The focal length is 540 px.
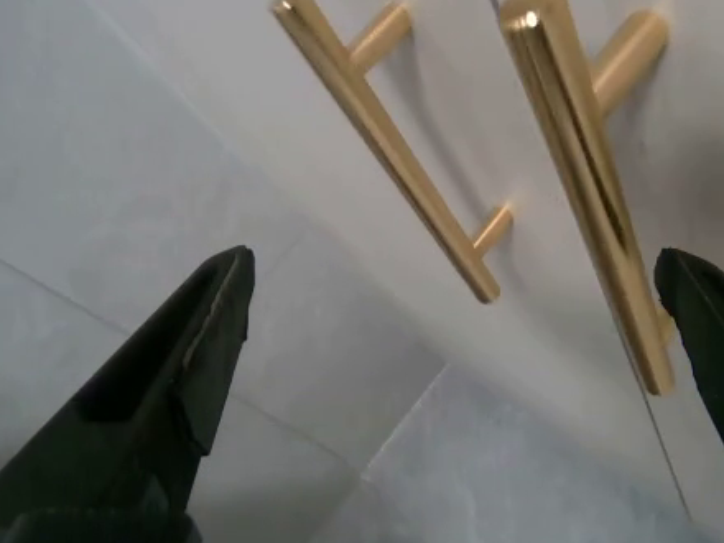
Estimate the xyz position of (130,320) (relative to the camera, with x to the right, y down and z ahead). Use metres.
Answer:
(-0.221, 0.047, 0.544)

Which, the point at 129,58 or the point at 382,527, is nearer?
the point at 129,58

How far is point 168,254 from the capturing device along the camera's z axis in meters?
0.54

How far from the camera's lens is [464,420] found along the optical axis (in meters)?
0.84

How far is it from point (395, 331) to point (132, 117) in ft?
1.33

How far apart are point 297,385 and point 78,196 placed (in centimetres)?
32.6

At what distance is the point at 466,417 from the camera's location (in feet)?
2.76

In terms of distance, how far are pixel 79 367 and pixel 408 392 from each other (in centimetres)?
42.8

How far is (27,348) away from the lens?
20.02 inches

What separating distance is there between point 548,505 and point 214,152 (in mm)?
604

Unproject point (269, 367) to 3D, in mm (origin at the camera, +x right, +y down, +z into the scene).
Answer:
(-107, 114, 647)

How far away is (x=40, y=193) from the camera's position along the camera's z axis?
468mm

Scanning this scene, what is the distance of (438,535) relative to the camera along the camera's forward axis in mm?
772

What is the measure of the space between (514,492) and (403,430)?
186 mm

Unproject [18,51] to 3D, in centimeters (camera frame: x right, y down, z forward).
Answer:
(-25.2, -16.3, 42.6)

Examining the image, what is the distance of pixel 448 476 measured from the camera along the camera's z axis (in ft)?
2.66

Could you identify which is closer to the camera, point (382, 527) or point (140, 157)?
point (140, 157)

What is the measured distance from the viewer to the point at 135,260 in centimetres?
52.5

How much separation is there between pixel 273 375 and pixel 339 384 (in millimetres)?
99

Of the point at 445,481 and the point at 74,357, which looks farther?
the point at 445,481

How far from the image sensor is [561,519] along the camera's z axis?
67.5 cm
